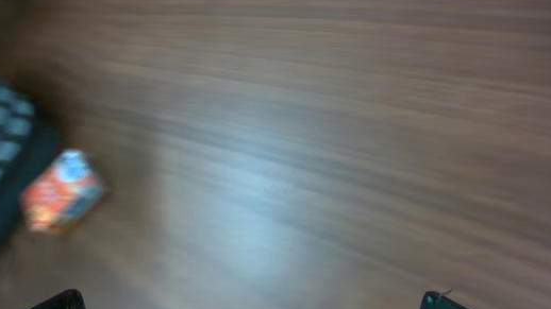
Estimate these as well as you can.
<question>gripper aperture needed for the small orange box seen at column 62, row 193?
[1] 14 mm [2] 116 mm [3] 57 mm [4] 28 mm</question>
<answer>[3] 57 mm</answer>
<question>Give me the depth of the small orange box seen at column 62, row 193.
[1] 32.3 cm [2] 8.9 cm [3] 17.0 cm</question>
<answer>[1] 32.3 cm</answer>
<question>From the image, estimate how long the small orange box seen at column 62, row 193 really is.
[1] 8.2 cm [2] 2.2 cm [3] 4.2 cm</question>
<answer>[1] 8.2 cm</answer>
